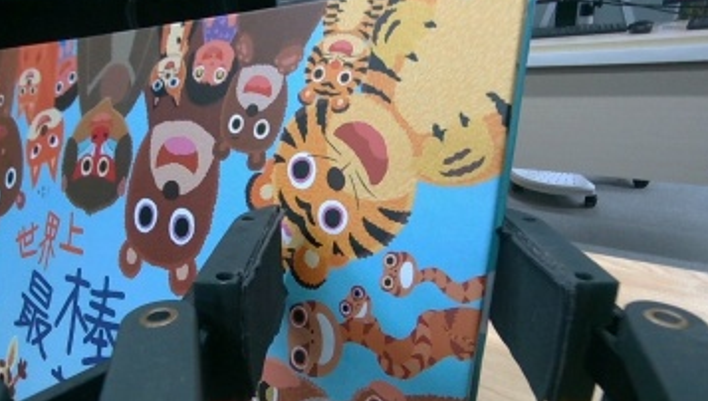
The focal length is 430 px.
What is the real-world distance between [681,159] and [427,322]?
150.5cm

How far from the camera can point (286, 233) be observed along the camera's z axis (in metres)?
0.10

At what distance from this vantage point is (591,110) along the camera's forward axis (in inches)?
52.56

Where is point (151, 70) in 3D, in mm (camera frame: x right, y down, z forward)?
(-73, -47, 154)

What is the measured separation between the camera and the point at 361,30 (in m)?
0.10

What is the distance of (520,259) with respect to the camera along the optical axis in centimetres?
8.0

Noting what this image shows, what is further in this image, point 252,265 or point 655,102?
point 655,102

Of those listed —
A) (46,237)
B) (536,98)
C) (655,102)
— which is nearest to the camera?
(46,237)

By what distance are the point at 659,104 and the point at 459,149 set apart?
4.765 ft

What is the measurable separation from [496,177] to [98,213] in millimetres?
151

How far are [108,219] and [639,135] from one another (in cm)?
148.6

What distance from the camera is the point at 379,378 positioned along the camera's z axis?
89 millimetres

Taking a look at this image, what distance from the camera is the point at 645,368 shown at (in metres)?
0.06

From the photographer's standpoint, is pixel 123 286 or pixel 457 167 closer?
pixel 457 167

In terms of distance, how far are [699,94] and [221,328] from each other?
1.49 m

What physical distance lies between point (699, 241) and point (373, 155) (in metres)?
1.91

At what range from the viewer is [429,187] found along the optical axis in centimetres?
8.8

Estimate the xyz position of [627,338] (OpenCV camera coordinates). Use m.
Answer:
(0.039, 0.020, 0.061)

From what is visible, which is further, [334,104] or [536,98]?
[536,98]

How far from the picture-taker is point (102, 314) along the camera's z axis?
15.5 cm

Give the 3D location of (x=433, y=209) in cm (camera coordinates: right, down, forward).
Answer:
(1.6, 0.2, 8.7)

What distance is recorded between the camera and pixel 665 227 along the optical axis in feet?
5.42

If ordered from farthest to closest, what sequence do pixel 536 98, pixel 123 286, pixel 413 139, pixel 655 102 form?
pixel 536 98, pixel 655 102, pixel 123 286, pixel 413 139
